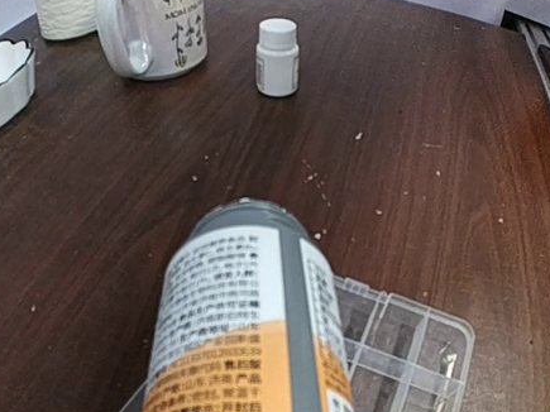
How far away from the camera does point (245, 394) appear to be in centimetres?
7.3

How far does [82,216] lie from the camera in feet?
0.823

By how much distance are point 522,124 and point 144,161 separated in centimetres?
32.5

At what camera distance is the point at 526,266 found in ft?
0.764

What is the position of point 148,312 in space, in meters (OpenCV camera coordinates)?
(-0.064, 0.054, 0.205)

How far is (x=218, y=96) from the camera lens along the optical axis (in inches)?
13.60

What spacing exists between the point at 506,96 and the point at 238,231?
1.232 ft

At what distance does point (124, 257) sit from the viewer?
9.03 inches

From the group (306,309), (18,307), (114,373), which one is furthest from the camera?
(18,307)

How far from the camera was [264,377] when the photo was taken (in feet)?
0.252

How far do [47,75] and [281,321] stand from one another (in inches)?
16.47

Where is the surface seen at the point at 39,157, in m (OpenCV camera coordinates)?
(-0.180, -0.042, 0.294)

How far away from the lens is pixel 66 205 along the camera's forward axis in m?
0.258

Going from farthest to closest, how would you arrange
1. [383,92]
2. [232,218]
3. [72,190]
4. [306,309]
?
[383,92] > [72,190] > [232,218] > [306,309]

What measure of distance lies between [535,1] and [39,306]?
2.370ft

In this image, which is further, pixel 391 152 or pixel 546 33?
pixel 546 33

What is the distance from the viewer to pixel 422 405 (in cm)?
17.2

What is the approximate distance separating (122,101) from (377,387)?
299 millimetres

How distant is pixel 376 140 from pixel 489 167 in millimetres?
90

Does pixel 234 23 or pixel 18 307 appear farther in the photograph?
pixel 234 23

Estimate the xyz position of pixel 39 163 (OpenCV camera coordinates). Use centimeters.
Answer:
(-17.7, -3.6, 28.8)

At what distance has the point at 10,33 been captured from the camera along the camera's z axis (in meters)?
0.498

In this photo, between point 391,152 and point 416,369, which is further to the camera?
point 391,152
